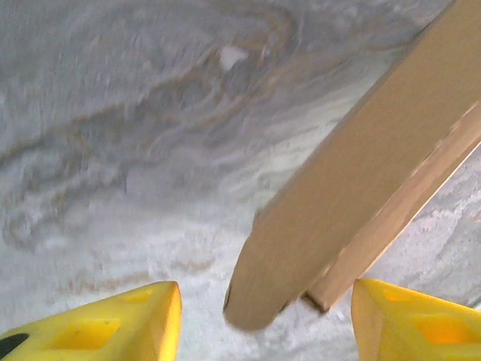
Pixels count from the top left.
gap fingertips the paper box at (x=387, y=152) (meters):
0.060
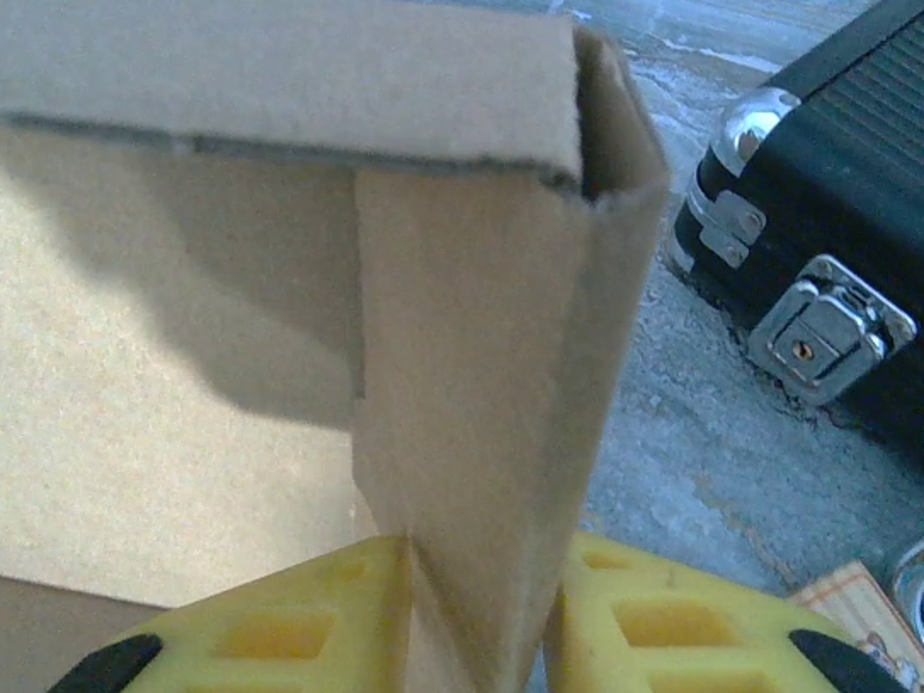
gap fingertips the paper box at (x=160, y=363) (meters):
0.060
